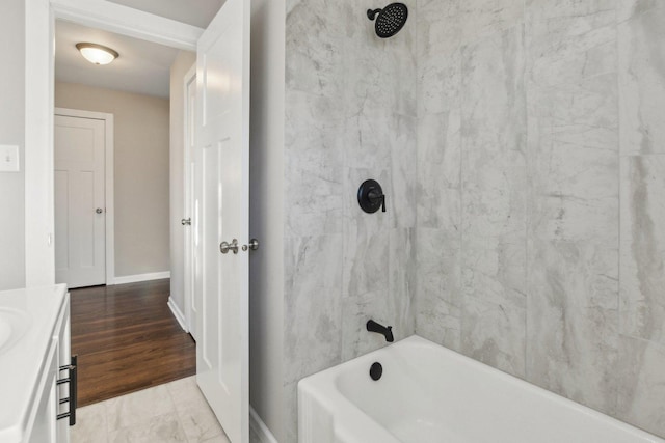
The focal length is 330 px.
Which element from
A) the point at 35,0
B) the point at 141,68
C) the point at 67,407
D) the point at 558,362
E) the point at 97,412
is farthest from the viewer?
the point at 141,68

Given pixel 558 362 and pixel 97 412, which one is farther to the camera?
pixel 97 412

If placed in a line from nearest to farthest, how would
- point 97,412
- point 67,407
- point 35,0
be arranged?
1. point 67,407
2. point 35,0
3. point 97,412

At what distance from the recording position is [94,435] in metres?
1.67

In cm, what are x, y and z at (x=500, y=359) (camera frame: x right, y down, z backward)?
(74, 61, -147)

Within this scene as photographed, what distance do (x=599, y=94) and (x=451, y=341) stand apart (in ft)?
3.98

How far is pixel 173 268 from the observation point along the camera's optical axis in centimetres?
339

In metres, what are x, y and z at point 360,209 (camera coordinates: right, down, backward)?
(0.13, -0.06, -1.59)

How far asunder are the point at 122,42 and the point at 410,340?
3333 millimetres

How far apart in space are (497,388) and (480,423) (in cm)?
17

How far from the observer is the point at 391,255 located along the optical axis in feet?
5.68

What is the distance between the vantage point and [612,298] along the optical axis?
3.74ft

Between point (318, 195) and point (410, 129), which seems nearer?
point (318, 195)

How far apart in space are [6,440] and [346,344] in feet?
4.09

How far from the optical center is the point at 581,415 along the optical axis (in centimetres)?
117

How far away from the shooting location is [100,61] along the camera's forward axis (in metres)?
3.11

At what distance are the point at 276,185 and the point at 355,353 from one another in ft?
2.86

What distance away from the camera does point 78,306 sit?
3.48 meters

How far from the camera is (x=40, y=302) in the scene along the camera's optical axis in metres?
1.02

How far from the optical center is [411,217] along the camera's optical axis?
5.96 feet

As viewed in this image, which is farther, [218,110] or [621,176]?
[218,110]

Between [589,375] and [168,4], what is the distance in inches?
107

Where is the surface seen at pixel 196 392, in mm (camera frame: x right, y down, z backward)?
(-831, 1050, -2047)
